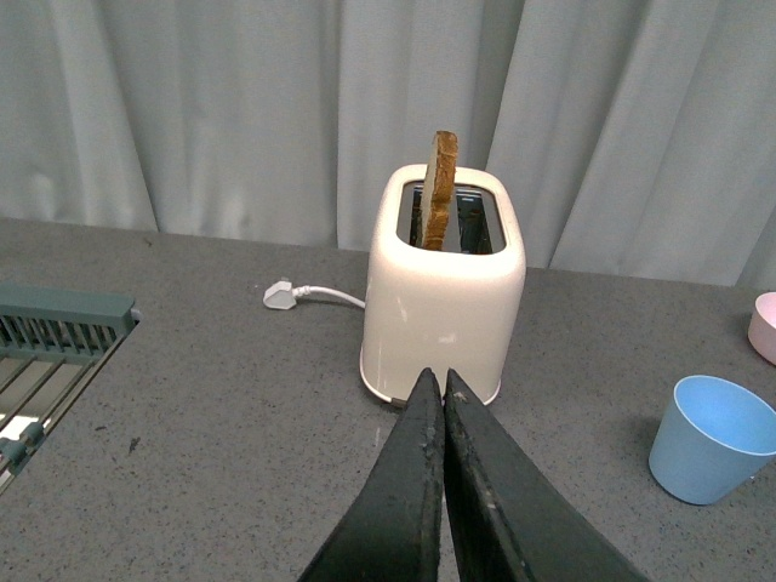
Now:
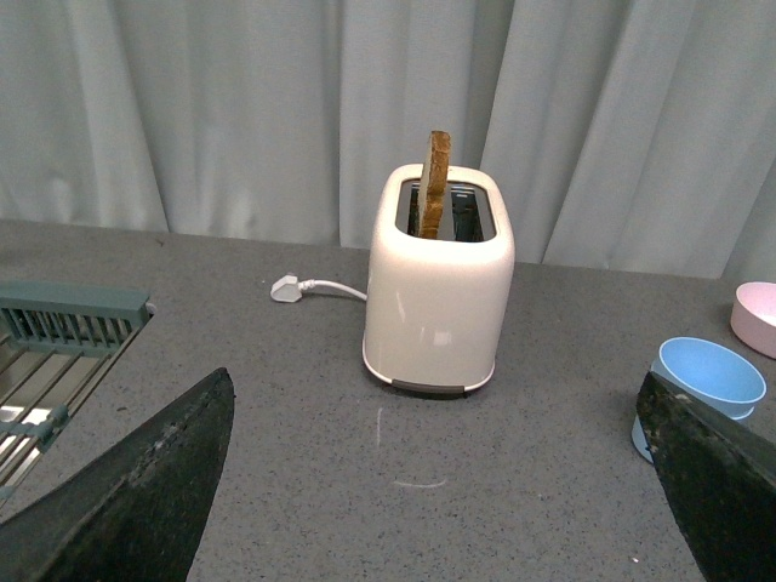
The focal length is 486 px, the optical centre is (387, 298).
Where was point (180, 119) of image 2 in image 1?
[168, 113]
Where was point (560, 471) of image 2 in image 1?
[571, 500]
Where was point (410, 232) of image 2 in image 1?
[412, 239]
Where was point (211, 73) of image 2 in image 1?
[201, 64]
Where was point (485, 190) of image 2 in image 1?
[493, 195]
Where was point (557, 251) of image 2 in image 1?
[565, 255]
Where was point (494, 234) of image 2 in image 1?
[503, 245]
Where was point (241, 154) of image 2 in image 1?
[234, 150]
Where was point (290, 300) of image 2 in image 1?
[284, 307]
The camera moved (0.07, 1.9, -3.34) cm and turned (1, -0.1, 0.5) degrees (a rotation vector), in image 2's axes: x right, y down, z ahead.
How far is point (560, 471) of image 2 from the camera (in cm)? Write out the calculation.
Same point in image 1: (571, 500)
Lens distortion: small
Without the rotation = (571, 500) rotated by (-1, 0.1, -0.5) degrees = (575, 509)
Shift in y = 509 − 471 = 38 px
Pixels from centre = 509 − 298 = 211 px
Depth = (focal length × move down − pixels from centre × move ahead) / shift = (486 × 1.9 − 211 × (-3.34)) / 38 = (923.4 − (-704.74)) / 38 = 1628.14 / 38 = 42.8 cm
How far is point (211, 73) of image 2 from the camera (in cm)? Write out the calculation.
Same point in image 1: (201, 64)
Lens distortion: small
Without the rotation = (201, 64) rotated by (-1, 0.1, -0.5) degrees = (202, 76)
Shift in x = 202 − 211 = -9 px, too small to triangulate
Estimated depth ≈ 62.9 cm
